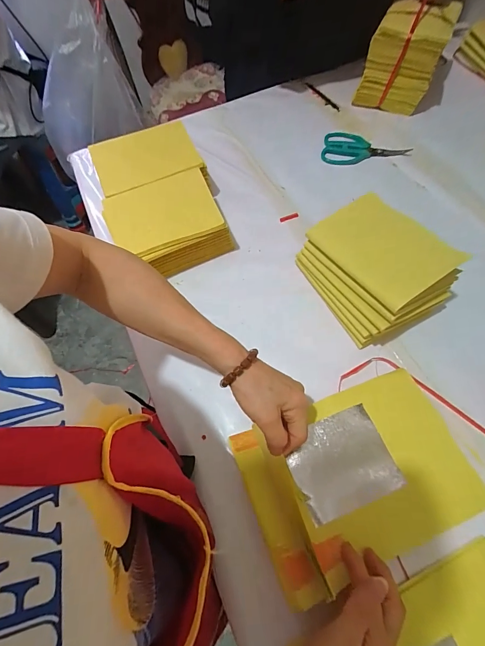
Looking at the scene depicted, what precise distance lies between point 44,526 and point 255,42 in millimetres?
1380

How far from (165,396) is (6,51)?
1.296m

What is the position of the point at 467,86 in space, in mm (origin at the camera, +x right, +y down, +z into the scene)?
(481, -509, 710)

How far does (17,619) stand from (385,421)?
36.8cm

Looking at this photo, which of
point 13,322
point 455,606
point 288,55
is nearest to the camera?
point 13,322

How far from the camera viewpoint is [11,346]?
0.564 ft

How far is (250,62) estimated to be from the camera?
1132 mm

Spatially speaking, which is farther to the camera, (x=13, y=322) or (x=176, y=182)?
(x=176, y=182)

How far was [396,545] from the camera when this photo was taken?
337mm

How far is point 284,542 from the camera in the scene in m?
0.325

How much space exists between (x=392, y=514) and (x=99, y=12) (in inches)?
53.91

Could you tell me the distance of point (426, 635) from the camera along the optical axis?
0.318 m

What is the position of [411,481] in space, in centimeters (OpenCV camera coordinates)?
(17.8, 16.8, 36.6)

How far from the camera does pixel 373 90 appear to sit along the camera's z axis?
2.131ft

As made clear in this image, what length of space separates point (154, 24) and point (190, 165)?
36.59 inches

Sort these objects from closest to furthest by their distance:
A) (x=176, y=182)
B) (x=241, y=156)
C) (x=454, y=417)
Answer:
(x=454, y=417), (x=176, y=182), (x=241, y=156)

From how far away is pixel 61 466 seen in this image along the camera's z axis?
0.152 m

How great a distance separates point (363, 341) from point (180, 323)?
0.240 meters

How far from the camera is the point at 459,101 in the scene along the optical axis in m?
0.687

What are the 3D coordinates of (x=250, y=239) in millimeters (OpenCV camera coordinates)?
(12, -141, 549)

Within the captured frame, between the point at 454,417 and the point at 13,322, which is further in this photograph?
the point at 454,417

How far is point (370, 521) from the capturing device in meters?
0.348

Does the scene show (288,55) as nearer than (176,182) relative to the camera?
No
